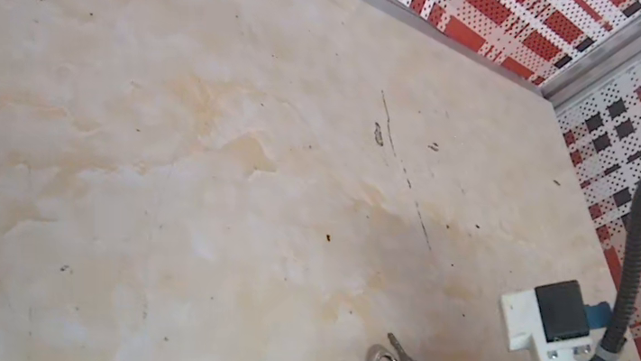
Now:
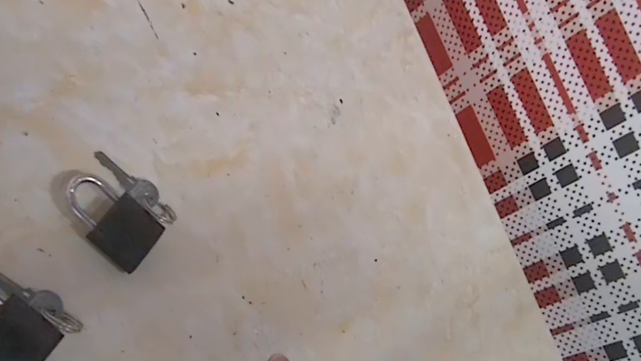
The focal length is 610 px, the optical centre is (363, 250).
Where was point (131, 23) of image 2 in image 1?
[415, 236]
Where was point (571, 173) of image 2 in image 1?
out of view
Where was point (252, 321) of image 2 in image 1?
out of view
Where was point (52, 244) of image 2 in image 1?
out of view
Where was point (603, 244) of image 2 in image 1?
out of view
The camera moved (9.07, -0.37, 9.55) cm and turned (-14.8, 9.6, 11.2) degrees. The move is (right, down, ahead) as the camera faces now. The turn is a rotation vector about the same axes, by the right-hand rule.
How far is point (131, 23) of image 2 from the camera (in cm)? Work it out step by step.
Match in image 1: (415, 236)
Lens distortion: small, but non-square pixels can throw off triangulation
Depth by eye ~ 38.0 cm
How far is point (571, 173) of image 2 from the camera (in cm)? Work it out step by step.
Match in image 1: out of view, so can't triangulate
Depth by eye ~ 66.4 cm
